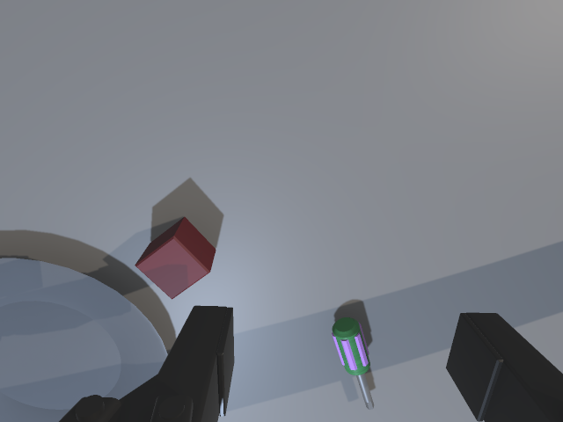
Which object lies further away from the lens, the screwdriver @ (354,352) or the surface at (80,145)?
The screwdriver @ (354,352).
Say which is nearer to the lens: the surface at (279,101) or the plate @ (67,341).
The surface at (279,101).
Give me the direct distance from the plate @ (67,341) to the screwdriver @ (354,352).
Approximately 0.216m.
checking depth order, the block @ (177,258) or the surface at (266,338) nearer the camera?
The block @ (177,258).
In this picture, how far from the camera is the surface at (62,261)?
Approximately 0.230m.
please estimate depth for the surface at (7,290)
Approximately 0.225m.
